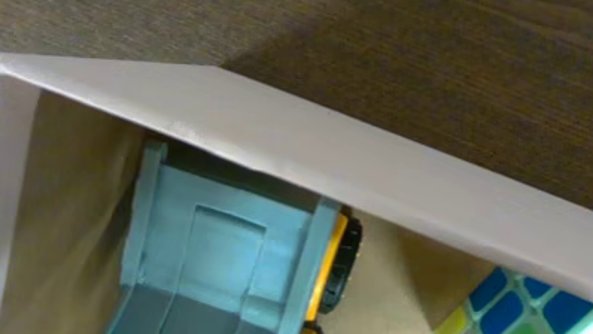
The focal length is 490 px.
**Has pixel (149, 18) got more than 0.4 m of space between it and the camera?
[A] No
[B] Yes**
[A] No

